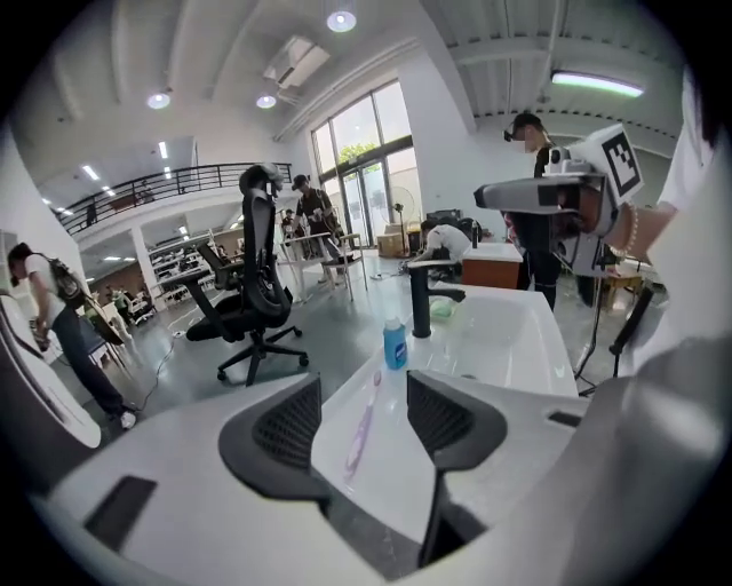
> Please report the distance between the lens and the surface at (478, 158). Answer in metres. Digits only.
2.45
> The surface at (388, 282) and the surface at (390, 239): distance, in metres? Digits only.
1.79
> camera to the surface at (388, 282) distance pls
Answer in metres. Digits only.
2.37
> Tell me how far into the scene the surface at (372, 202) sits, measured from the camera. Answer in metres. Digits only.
4.66
